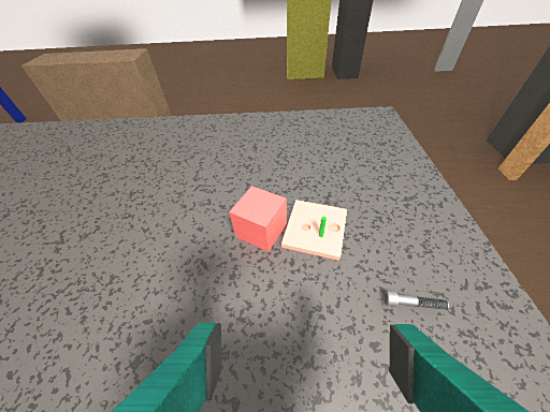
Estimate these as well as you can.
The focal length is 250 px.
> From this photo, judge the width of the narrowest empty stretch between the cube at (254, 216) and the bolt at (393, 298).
Approximately 5.4in
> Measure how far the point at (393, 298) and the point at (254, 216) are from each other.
Approximately 6.7in
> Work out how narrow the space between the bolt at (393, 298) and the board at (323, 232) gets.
Approximately 2.3in
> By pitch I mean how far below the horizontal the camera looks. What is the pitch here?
Approximately 47°
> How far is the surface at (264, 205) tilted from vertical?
Approximately 90°
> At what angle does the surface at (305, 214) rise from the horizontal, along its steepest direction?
Approximately 0°
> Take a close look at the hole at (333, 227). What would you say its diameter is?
Approximately 0.6in
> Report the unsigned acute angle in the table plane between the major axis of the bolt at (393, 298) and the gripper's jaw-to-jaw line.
Approximately 7°
